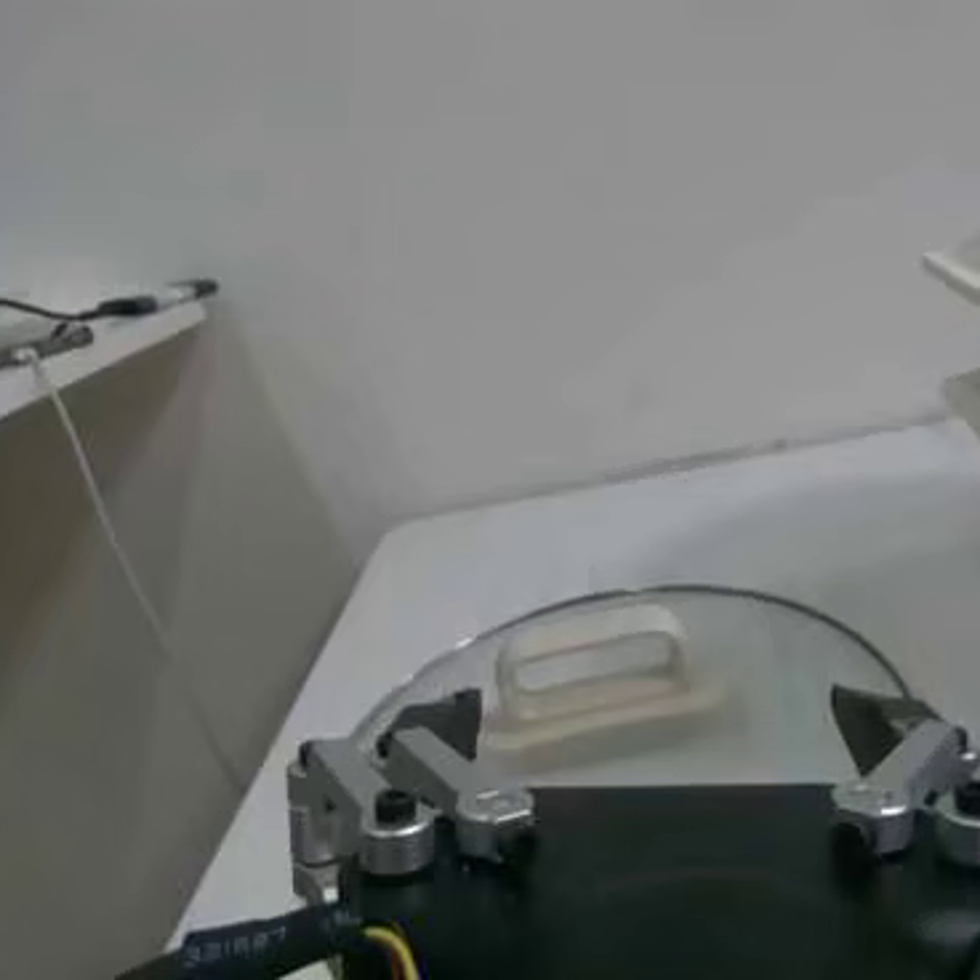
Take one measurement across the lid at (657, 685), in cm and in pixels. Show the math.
Actual size ≈ 27.1 cm
Edge pixels: (403, 685), (904, 685)
Apparent size = 904 - 403 = 501 px
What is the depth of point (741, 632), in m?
0.484
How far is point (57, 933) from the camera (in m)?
0.933
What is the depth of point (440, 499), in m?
0.740
